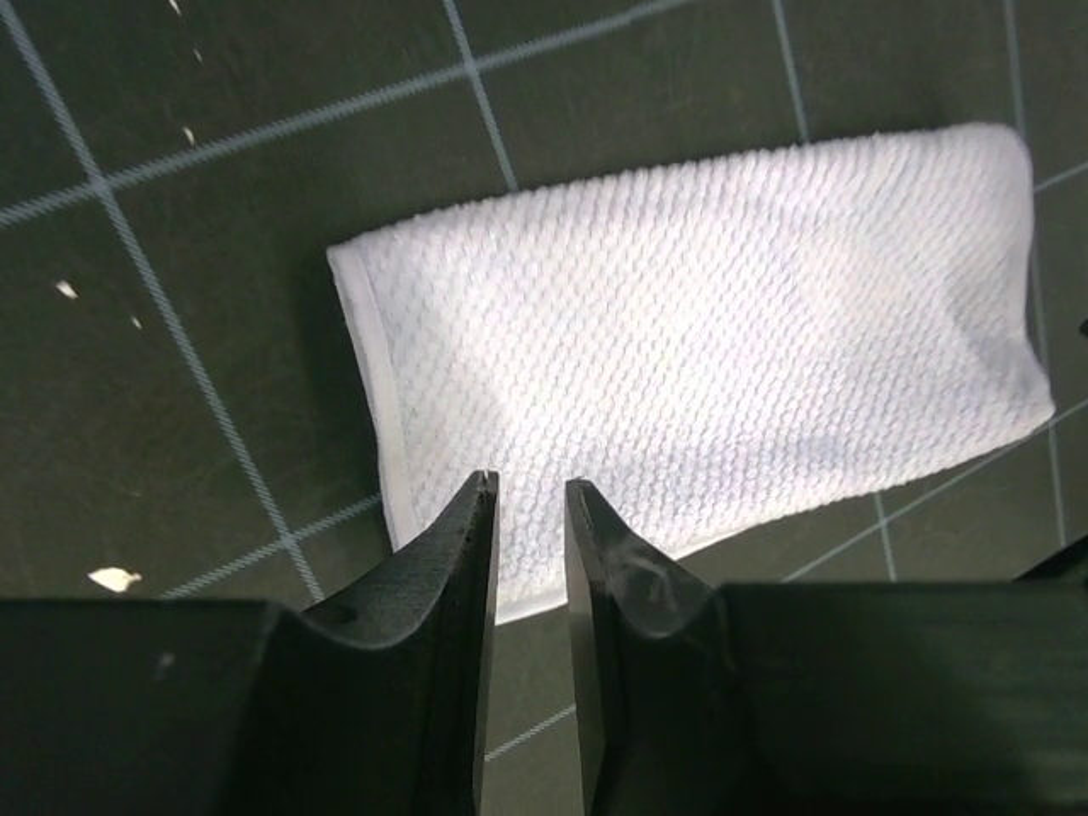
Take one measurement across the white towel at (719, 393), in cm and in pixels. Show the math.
True span ≈ 12.3 cm
Edge pixels: (670, 167), (748, 525)
Span in the image = √((748 − 670)² + (525 − 167)²) = 366 px
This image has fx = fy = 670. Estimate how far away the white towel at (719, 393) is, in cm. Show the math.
Depth = focal length × true span ÷ span in the image = 670 × 12.3 ÷ 366 = 22.5 cm
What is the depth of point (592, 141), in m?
0.21
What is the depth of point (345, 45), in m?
0.18
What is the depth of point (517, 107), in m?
0.20
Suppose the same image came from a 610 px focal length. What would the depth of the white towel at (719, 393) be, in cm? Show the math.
Depth = focal length × true span ÷ span in the image = 610 × 12.3 ÷ 366 = 20.5 cm
